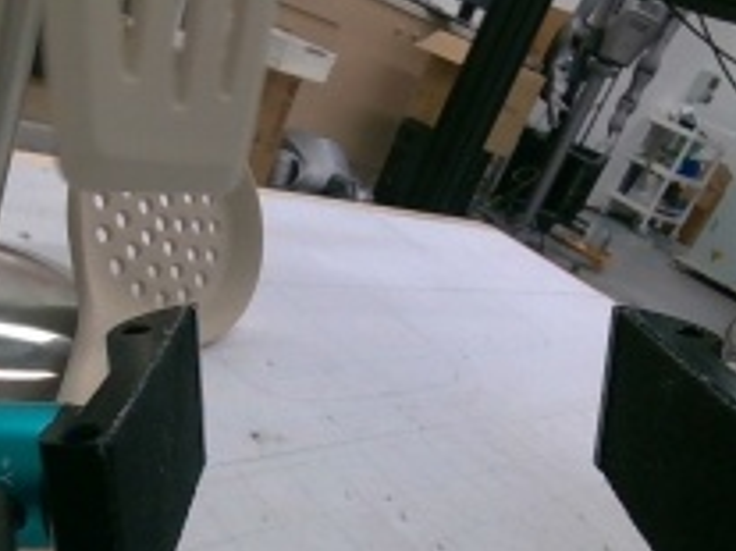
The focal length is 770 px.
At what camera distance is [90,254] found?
10.66 inches

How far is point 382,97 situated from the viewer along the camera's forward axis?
3.402m

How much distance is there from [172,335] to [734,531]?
0.212ft

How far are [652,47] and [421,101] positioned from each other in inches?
45.11

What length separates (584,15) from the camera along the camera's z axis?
136.81 inches

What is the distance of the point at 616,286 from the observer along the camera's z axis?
365.4 cm

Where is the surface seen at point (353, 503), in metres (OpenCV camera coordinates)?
(-0.005, 0.078, 0.261)

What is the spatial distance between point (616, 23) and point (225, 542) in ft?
11.934

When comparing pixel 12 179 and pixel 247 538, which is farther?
pixel 12 179

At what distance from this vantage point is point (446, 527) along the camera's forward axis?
0.887 ft

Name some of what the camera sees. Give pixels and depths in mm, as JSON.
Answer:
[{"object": "perforated wooden spoon", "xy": [168, 250], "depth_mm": 316}]

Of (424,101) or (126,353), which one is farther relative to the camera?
(424,101)

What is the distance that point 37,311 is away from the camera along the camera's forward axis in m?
0.270

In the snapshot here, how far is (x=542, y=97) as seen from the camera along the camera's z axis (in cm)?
365.9

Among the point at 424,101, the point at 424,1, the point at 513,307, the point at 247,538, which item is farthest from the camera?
the point at 424,1

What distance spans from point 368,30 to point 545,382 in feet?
9.793

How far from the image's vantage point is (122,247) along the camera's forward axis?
29.6 cm

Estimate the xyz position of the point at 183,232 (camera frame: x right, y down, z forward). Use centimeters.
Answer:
(-7.8, -1.8, 32.4)
